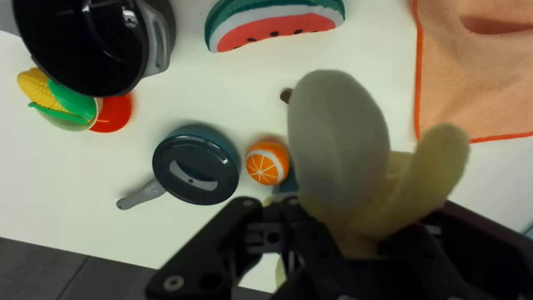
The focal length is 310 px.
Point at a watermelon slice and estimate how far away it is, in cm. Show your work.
Location: (245, 21)
Edge pixels: (205, 26), (338, 26)
Apparent span = 338 - 205 = 133 px
Real span ≈ 12.5 cm
Depth = focal length × real span / apparent span = 310 × 12.5 / 133 = 29.1 cm
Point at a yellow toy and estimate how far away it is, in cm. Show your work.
Location: (372, 188)
Edge pixels: (289, 138), (436, 209)
Apparent span = √((436 - 289)² + (209 - 138)²) = 163 px
Real span ≈ 6.2 cm
Depth = focal length × real span / apparent span = 310 × 6.2 / 163 = 11.8 cm
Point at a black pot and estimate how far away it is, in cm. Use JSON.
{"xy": [98, 42], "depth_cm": 32.6}
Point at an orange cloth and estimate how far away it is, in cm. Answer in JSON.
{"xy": [474, 47], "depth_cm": 26.8}
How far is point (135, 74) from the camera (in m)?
0.271
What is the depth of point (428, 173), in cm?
9.7
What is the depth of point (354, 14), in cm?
29.8
